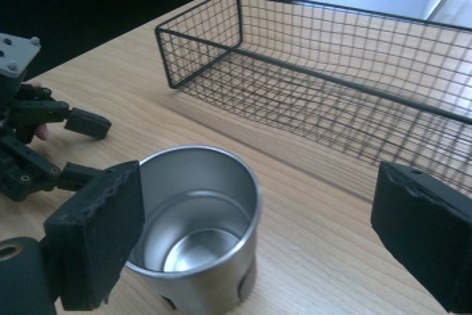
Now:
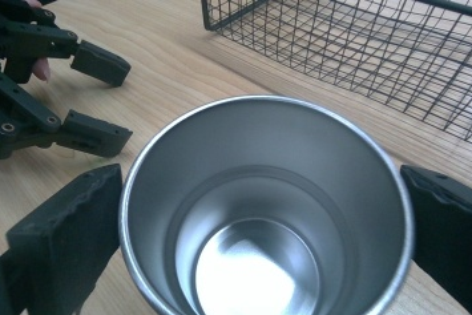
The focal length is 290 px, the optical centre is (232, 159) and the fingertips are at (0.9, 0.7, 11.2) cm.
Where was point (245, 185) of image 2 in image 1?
[193, 204]
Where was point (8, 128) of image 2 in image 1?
[25, 179]
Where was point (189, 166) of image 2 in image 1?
[149, 194]
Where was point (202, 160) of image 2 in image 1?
[158, 189]
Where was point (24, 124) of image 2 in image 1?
[35, 175]
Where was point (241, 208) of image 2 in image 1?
[193, 223]
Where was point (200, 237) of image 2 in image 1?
[162, 243]
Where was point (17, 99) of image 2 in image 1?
[29, 157]
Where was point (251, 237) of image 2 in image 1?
[203, 243]
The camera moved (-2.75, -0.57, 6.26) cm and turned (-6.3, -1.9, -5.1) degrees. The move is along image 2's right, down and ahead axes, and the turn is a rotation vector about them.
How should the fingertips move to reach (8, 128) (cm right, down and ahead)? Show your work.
Match in image 1: (25, 179)
Lens distortion: small
Corrected for the turn = (25, 179) rotated by (6.3, 1.9, 5.1) degrees = (39, 129)
Disparity in x = 39 − 8 = 31 px
Pixels from centre = 39 − 232 = -193 px
Depth = (focal length × move right − pixels from centre × move ahead) / disparity = (290 × (-2.75) − (-193) × 6.26) / 31 = (-797.5 − (-1208.18)) / 31 = 410.68 / 31 = 13.2 cm
Right of the camera = (x − centre x) × depth / focal length = (8 − 232) × 13.2 / 290 = -10.2 cm
Down from the camera = (y − centre y) × depth / focal length = (128 − 159) × 13.2 / 290 = -1.4 cm
From the fingertips = (right, down, depth) − fingertips = (-10.2, -1.4, 13.2) − (0.9, 0.7, 11.2) = (-11.1, -2.1, 2.0) cm
Between the fingers? no
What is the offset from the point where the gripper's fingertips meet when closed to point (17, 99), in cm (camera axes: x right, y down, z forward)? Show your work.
Match in image 1: (29, 157)
Lens distortion: small
Corrected for the turn = (29, 157) rotated by (6.3, 1.9, 5.1) degrees = (43, 108)
Disparity in x = 43 − 17 = 26 px
Pixels from centre = 43 − 232 = -189 px
Depth = (focal length × move right − pixels from centre × move ahead) / disparity = (290 × (-2.75) − (-189) × 6.26) / 26 = (-797.5 − (-1183.14)) / 26 = 385.64 / 26 = 14.8 cm
Right of the camera = (x − centre x) × depth / focal length = (17 − 232) × 14.8 / 290 = -11.0 cm
Down from the camera = (y − centre y) × depth / focal length = (99 − 159) × 14.8 / 290 = -3.1 cm
From the fingertips = (right, down, depth) − fingertips = (-11.0, -3.1, 14.8) − (0.9, 0.7, 11.2) = (-11.9, -3.8, 3.6) cm
Between the fingers? no
